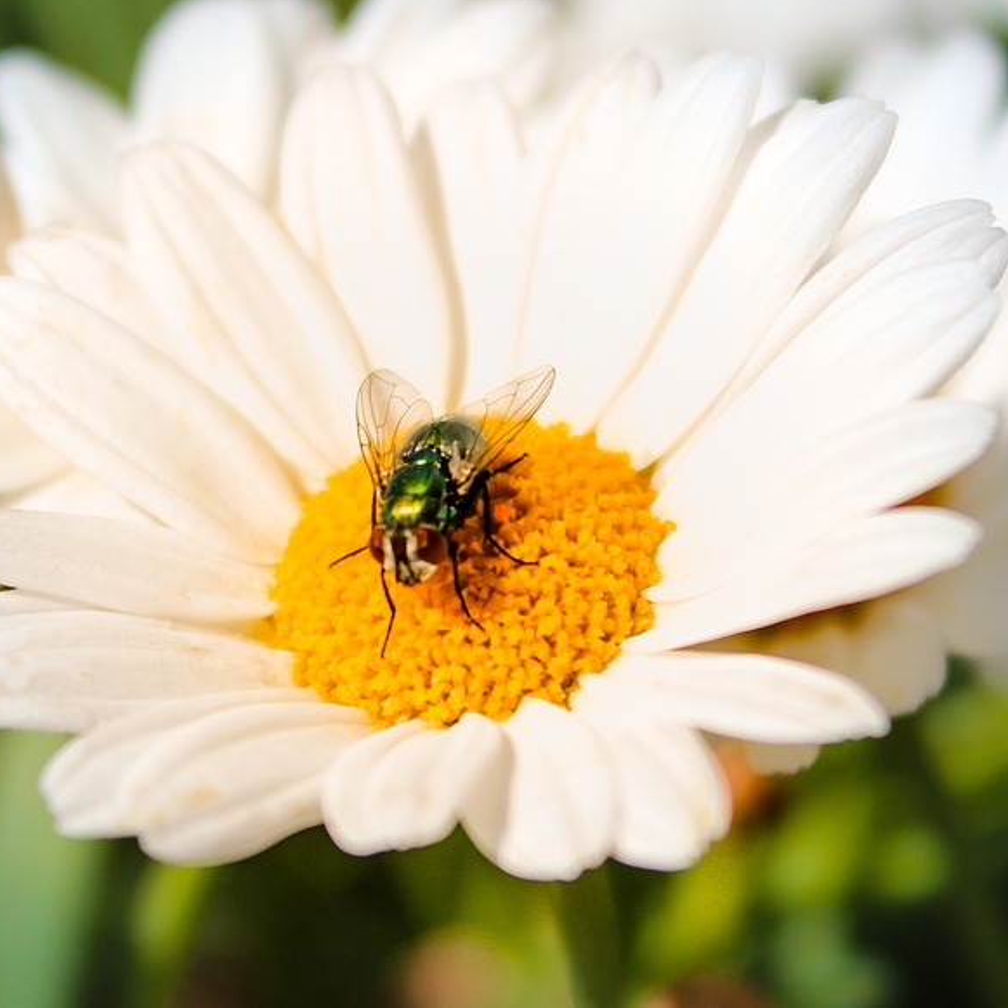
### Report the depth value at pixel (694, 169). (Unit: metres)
About 0.096 metres from the camera.

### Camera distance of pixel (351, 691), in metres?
Looks like 0.094 metres.

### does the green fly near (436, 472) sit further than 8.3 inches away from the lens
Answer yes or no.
no

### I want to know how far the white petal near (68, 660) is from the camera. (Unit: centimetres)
The camera is 8.8 centimetres from the white petal near (68, 660).

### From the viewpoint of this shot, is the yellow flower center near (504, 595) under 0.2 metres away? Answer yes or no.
yes

